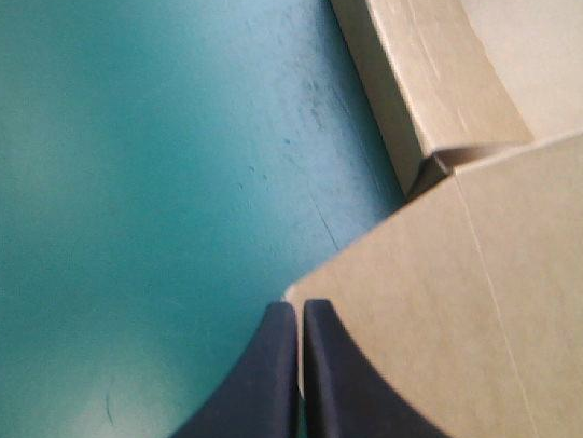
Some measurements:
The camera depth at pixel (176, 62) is 35.6 centimeters.
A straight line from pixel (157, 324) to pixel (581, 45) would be 31.3 centimeters long.
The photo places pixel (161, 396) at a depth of 31.5 centimeters.
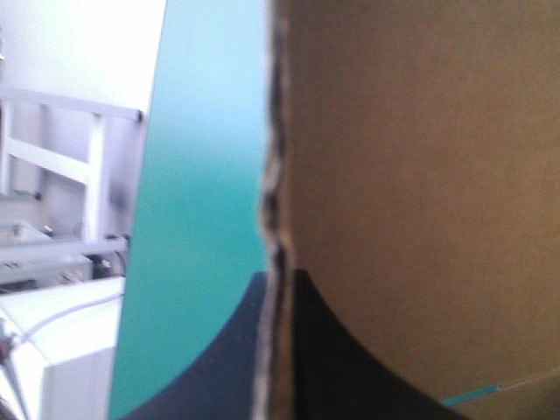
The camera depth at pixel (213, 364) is 7.4 centimeters.
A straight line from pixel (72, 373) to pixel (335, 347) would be 107.1 centimeters long.
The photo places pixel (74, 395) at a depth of 97.5 centimeters.
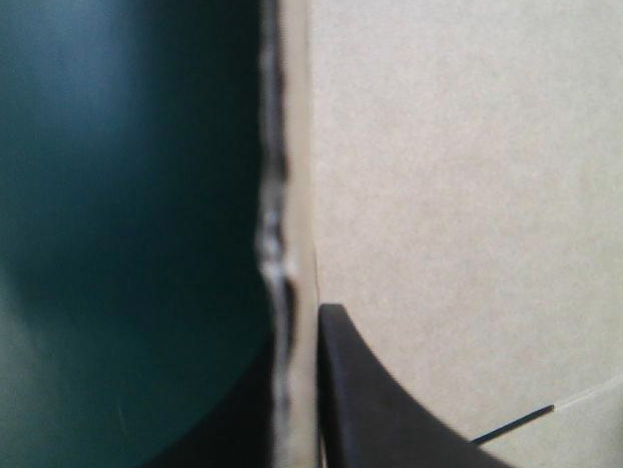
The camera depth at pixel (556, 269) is 21.9 centimeters.
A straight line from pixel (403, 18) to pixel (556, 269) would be 12.7 centimeters long.
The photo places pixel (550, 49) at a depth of 19.5 centimeters.
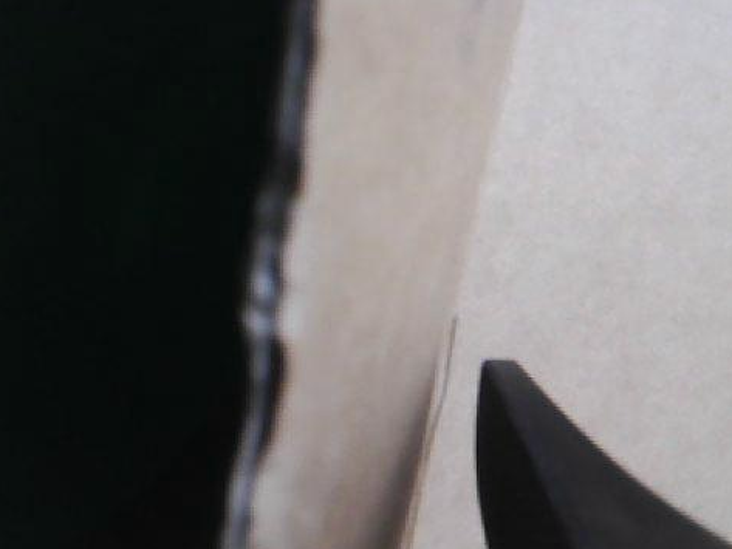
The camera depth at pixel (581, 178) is 15.0 centimeters.
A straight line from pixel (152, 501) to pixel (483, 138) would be 7.7 centimeters long.
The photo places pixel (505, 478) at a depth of 10.1 centimeters.
